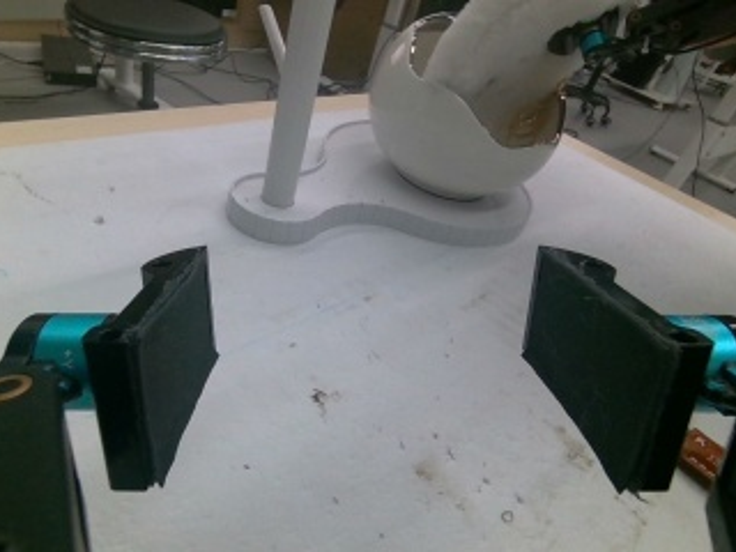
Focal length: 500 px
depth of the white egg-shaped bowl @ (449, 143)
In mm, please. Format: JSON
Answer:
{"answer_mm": 315}
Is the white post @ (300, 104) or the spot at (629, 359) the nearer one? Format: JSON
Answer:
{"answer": "spot at (629, 359)"}
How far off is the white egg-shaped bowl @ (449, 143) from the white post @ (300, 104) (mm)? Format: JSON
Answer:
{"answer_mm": 102}
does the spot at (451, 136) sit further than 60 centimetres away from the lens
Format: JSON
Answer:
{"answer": false}
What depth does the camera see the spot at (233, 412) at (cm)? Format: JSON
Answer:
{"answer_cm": 19.1}
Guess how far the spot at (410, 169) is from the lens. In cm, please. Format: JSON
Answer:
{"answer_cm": 34.6}
